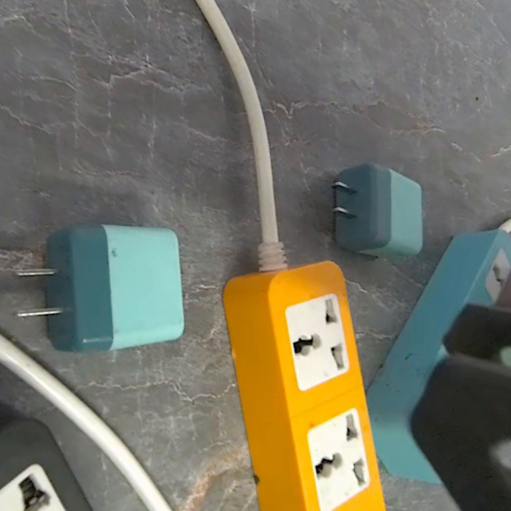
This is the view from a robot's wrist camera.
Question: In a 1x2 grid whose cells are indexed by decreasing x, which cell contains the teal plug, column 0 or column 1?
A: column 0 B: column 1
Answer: B

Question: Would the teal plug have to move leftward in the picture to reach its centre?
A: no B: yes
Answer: A

